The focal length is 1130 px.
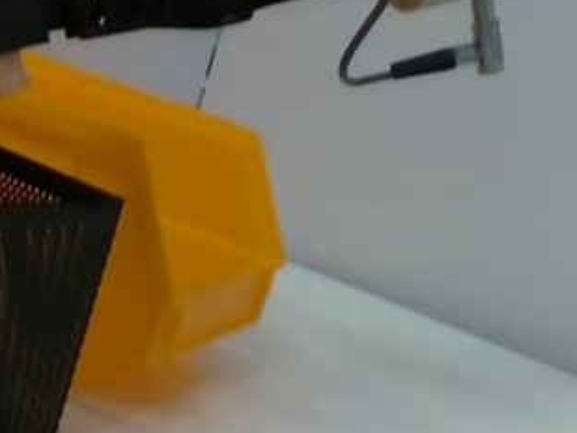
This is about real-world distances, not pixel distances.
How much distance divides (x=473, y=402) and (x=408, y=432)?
0.320 feet

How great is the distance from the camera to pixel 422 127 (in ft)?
2.874

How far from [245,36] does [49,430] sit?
0.559m

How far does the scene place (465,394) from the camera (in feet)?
2.250

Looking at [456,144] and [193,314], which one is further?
[456,144]

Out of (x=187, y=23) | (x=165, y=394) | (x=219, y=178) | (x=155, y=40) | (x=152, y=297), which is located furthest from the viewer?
(x=155, y=40)

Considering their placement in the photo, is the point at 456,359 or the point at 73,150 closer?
the point at 73,150

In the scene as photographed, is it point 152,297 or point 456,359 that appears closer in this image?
point 152,297

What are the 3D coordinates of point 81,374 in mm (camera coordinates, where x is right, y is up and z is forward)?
(-92, -70, 510)

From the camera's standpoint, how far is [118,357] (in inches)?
19.55

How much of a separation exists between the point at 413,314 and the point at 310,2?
25.9 cm

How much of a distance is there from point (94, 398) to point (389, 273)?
41.9cm

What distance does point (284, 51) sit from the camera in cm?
90.9

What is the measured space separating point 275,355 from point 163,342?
0.167 m

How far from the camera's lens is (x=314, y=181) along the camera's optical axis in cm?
90.9

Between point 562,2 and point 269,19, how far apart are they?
230 millimetres

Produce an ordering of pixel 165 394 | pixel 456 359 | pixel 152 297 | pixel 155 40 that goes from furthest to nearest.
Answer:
pixel 155 40 > pixel 456 359 > pixel 165 394 > pixel 152 297

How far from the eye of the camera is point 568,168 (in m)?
0.842

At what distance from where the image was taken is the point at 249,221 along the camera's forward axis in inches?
23.79

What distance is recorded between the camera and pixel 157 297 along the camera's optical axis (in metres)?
0.481

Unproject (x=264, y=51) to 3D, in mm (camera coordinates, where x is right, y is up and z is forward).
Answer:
(-19, 132, 914)

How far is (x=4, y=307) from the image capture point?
0.359 meters

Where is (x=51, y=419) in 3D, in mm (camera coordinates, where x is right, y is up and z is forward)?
(-83, -72, 406)
